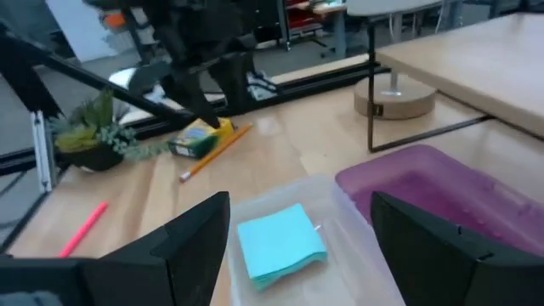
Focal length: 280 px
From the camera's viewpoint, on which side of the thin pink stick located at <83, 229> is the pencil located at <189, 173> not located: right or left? left
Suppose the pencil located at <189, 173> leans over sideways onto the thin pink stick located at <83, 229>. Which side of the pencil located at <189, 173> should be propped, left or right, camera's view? left
